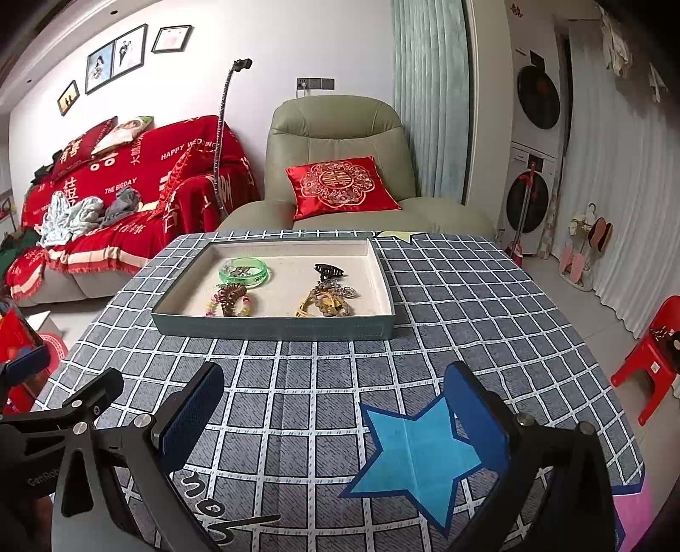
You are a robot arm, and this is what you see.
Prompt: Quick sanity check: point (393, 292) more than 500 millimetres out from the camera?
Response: No.

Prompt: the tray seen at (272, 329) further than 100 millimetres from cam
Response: Yes.

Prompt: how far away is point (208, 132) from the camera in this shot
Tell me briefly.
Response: The depth of point (208, 132) is 1275 millimetres.

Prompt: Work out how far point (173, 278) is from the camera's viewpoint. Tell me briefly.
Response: Point (173, 278) lies at roughly 402 millimetres from the camera.

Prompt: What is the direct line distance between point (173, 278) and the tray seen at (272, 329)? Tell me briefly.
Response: Measured point to point, point (173, 278) and the tray seen at (272, 329) are 260 millimetres apart.

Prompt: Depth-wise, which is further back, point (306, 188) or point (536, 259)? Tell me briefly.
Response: In this photo, of point (306, 188) and point (536, 259), the more distant one is point (536, 259).

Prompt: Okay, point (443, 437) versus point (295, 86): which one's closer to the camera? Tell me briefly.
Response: Of point (443, 437) and point (295, 86), the lower depth value goes to point (443, 437).

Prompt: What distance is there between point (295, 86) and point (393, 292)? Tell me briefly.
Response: The distance separating point (295, 86) and point (393, 292) is roughly 1761 millimetres.

